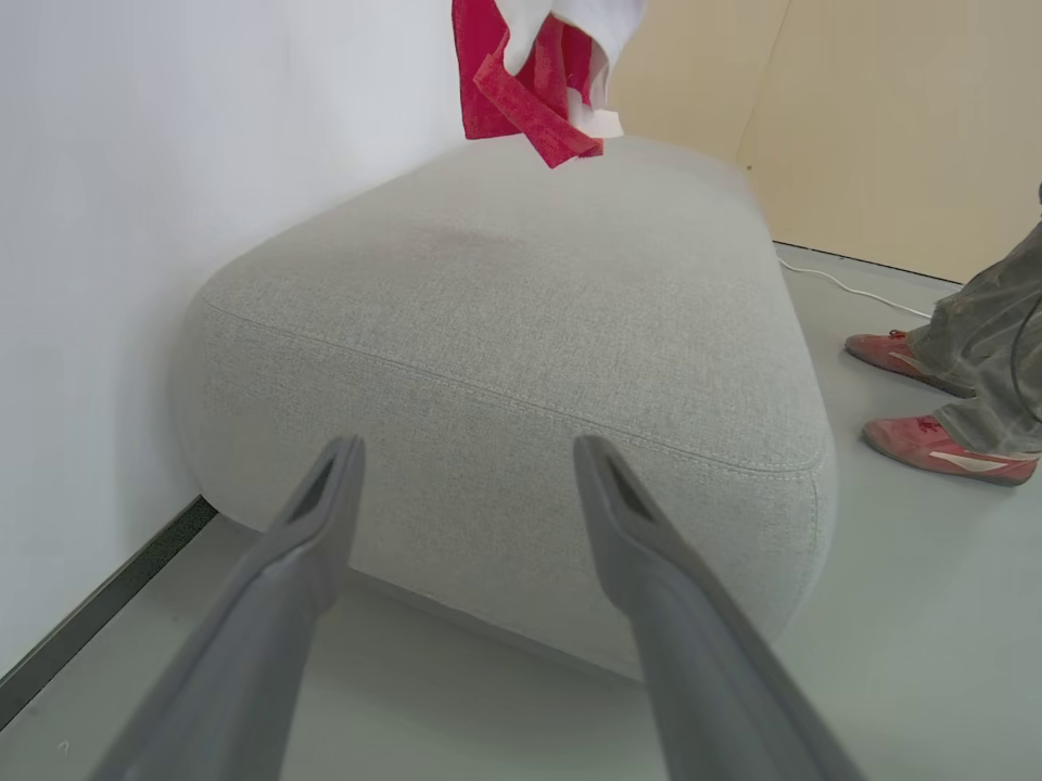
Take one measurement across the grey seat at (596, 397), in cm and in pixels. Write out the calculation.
Actual size: about 56.6 cm
Edge pixels: (216, 507), (803, 338)
Apparent size = sqrt((803 - 216)^2 + (507 - 338)^2) = 611 px
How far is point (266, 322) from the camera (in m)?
0.419
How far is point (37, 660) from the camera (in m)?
0.475
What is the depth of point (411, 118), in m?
0.801
